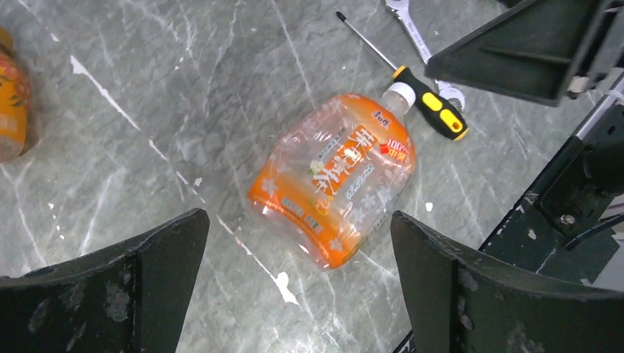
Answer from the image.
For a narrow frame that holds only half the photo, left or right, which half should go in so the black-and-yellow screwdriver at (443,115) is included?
right
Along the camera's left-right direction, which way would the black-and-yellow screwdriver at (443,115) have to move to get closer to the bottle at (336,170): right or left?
left
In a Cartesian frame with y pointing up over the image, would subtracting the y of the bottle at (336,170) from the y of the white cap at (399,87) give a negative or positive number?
positive
